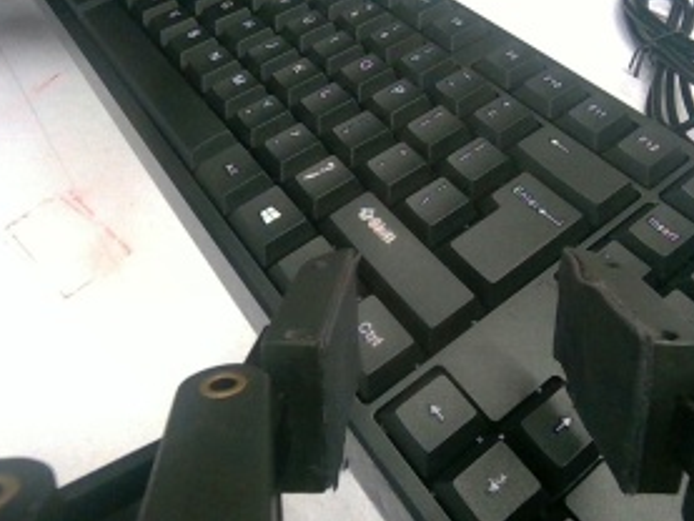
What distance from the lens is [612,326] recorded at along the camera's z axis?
7.5 cm

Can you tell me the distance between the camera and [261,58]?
7.80 inches

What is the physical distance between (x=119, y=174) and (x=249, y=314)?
8.3 centimetres

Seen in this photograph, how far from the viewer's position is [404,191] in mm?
156

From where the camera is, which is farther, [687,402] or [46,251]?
[46,251]

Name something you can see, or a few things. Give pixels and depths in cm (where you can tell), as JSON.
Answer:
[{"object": "coiled cable", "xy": [682, 68]}, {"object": "faint red square", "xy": [66, 239], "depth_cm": 18.7}, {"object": "arrow keys", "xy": [469, 434], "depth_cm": 11.4}, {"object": "Ctrl key", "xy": [379, 336], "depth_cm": 12.8}]

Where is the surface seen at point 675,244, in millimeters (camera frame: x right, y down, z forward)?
(82, -4, 128)

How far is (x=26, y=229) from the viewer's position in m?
0.192

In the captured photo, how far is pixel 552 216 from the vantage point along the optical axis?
0.139 metres

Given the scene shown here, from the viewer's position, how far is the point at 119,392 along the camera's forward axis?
0.498 feet

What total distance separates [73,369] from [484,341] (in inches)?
4.40

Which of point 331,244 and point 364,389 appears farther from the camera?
point 331,244

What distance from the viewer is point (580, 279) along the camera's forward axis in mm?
85

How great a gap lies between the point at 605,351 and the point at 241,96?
0.490ft

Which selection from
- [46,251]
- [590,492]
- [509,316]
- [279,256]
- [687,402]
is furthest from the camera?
[46,251]

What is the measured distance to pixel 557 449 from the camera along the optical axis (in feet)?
0.353

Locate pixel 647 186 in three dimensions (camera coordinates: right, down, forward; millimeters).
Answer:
(84, -21, 144)

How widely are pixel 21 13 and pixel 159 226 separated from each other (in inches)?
6.72
